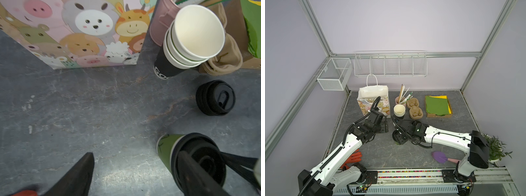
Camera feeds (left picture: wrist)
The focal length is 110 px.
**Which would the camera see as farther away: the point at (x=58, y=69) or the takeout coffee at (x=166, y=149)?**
It's the point at (x=58, y=69).

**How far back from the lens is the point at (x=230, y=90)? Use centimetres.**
Depth: 27.6 centimetres.

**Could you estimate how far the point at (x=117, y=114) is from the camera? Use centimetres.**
Depth: 27.8 centimetres.

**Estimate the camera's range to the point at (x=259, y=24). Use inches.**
Roughly 12.7 inches from the viewpoint.

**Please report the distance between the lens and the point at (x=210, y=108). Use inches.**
Estimated at 10.9 inches.

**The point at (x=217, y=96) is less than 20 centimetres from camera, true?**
No.

